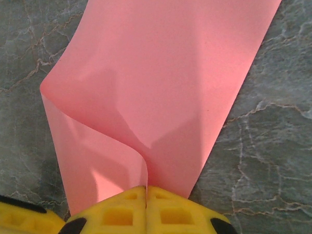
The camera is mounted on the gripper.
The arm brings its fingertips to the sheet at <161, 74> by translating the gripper 6 mm right, 50 mm up and 25 mm forward.
